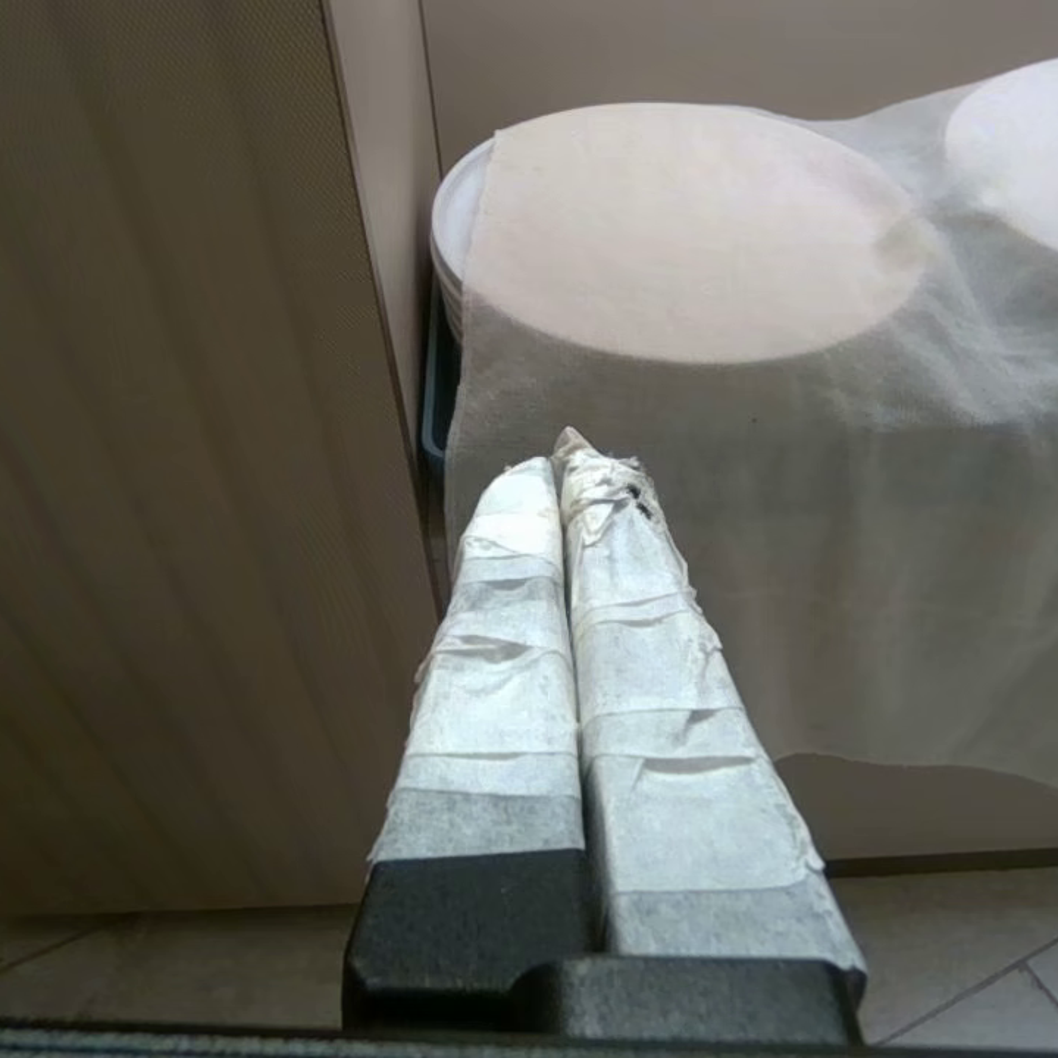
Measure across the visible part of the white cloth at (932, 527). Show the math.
Physical span ≈ 38.6 cm
Endpoints: (932, 96), (932, 763)
Span in the image = 763 - 96 = 667 px
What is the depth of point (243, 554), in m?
0.433
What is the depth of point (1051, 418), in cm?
40.9
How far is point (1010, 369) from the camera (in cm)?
42.1
